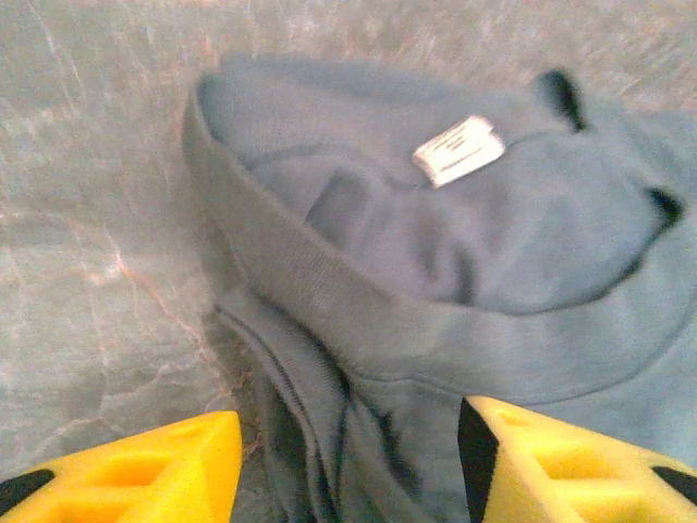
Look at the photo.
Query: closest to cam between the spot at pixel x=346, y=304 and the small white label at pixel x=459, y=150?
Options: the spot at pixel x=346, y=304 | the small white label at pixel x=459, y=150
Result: the spot at pixel x=346, y=304
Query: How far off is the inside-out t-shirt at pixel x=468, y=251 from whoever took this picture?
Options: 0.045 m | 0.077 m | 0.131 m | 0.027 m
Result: 0.131 m
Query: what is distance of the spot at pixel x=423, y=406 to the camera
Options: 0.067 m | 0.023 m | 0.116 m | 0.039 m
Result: 0.116 m
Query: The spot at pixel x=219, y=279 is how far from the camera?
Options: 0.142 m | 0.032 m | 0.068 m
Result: 0.142 m
